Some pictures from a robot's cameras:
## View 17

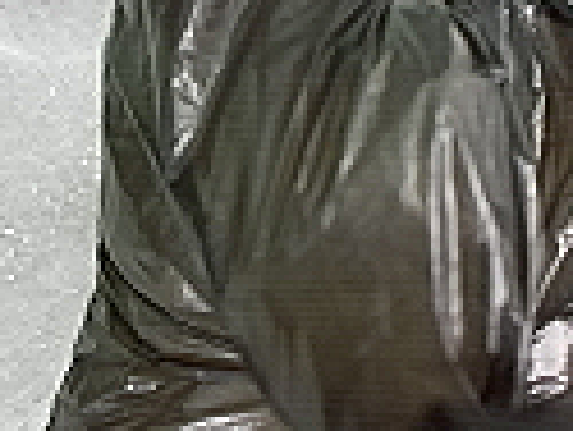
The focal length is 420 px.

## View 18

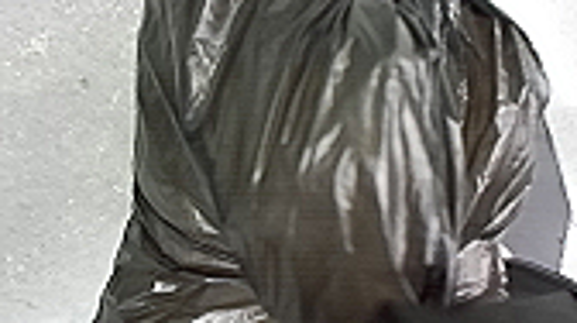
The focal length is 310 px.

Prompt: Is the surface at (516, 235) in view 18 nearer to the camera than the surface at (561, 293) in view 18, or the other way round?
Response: The surface at (561, 293) in view 18.

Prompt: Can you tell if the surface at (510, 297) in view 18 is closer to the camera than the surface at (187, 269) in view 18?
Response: Yes.

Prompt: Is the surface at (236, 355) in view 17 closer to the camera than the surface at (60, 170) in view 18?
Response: Yes.

